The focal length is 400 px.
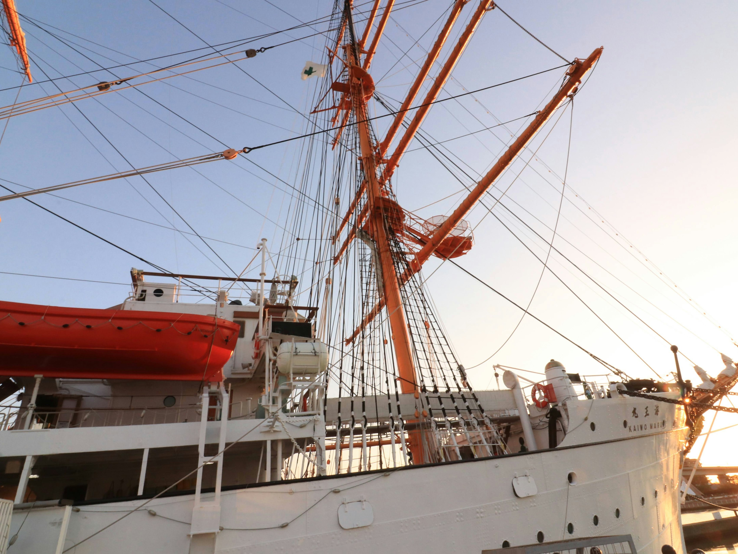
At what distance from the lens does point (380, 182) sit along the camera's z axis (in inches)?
597

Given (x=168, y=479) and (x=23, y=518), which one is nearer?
(x=23, y=518)

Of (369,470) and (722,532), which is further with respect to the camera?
(722,532)

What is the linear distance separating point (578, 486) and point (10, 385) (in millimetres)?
11862

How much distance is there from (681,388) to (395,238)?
8.70 m

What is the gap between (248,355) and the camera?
395 inches

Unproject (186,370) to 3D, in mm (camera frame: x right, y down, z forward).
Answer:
(-3521, 1804, 7815)

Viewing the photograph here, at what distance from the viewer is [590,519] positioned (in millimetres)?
7409

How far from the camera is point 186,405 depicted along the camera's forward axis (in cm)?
883

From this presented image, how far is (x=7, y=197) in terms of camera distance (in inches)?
181

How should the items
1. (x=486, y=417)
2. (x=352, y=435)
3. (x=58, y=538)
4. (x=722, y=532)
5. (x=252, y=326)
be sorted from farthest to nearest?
(x=722, y=532) → (x=252, y=326) → (x=486, y=417) → (x=352, y=435) → (x=58, y=538)

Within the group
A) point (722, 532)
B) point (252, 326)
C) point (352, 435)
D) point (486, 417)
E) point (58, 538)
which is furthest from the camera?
point (722, 532)

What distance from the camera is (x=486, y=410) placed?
9.76 m

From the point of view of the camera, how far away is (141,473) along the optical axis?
675 centimetres

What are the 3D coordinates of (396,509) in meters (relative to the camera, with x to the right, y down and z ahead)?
(0.43, 3.62, 6.29)

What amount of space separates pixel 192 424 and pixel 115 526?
1.68 meters

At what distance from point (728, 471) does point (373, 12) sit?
159 feet

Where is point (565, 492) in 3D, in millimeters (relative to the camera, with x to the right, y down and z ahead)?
(3594, 3938, 7364)

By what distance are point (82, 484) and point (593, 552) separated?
10.2 meters

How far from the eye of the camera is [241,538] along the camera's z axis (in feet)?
19.0

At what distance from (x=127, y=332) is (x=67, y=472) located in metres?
4.16

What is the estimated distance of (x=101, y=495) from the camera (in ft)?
29.5

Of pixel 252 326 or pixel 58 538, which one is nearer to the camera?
pixel 58 538
